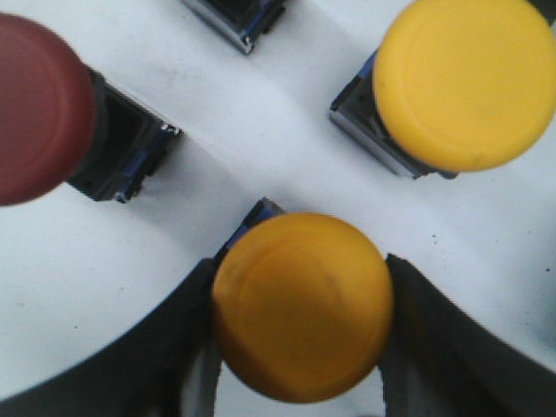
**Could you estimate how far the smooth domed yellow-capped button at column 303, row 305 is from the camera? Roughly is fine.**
10 centimeters

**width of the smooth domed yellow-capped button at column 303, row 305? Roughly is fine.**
4 centimeters

